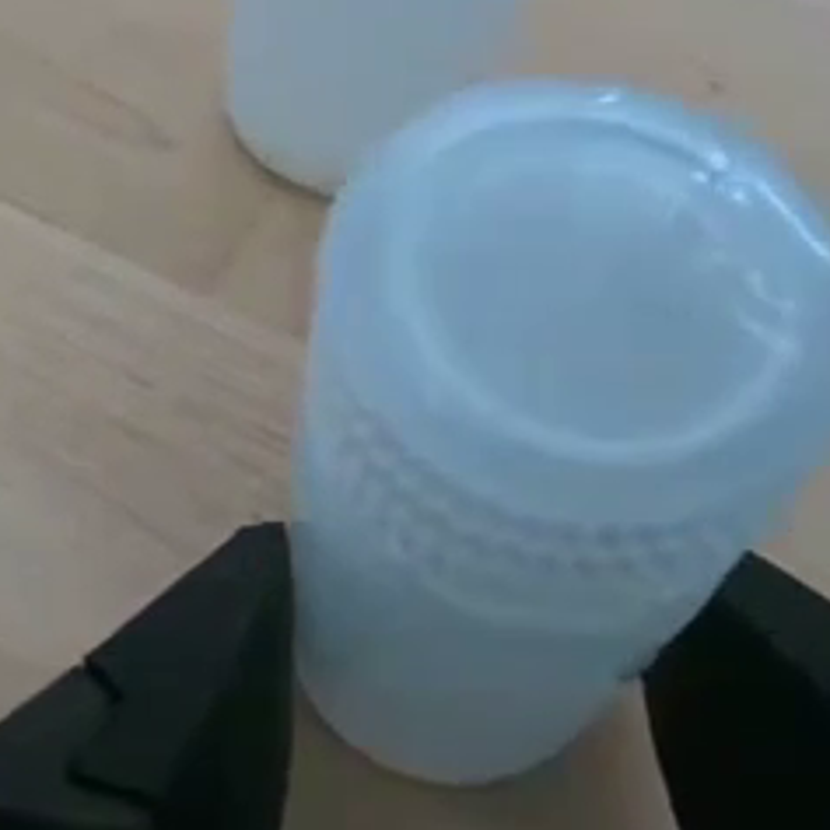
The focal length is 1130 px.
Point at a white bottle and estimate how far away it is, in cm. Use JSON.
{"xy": [576, 404], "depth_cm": 6.9}
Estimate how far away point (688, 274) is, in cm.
7.3
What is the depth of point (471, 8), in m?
0.123
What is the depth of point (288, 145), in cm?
14.3
